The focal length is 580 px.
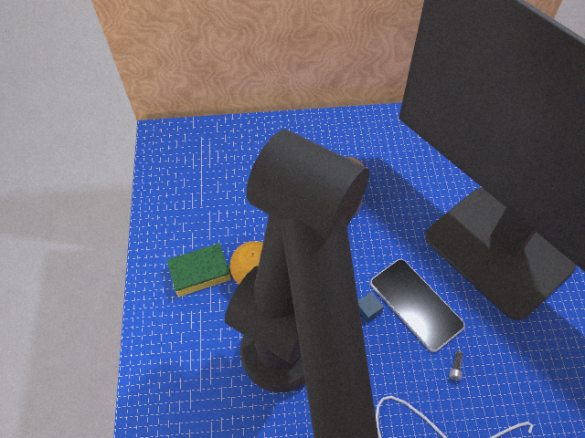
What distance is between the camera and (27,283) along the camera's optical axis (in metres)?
1.750

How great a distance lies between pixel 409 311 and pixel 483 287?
0.439 ft

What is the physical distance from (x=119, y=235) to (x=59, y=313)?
11.41 inches

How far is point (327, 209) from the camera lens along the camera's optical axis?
576mm

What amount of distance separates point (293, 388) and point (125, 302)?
12.49 inches

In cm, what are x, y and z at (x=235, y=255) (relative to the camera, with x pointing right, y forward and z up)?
(-9.2, 94.0, -6.0)

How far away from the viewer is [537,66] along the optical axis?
70.7 cm

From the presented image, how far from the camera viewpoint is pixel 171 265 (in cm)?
97.1

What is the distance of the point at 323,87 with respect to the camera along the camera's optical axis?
1167 millimetres

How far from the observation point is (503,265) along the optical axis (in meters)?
0.984

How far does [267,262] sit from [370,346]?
330 millimetres

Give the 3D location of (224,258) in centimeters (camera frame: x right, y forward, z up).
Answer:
(-11.4, 97.6, -6.7)

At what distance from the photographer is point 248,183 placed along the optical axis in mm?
608

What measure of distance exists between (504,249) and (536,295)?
93 millimetres

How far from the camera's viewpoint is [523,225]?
0.923 metres

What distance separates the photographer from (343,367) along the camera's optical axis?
1.979 feet

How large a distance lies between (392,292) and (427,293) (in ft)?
0.189

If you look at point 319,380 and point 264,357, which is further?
point 264,357

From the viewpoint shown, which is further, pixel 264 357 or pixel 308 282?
pixel 264 357

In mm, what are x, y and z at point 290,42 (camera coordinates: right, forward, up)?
(-4, 1061, 324)
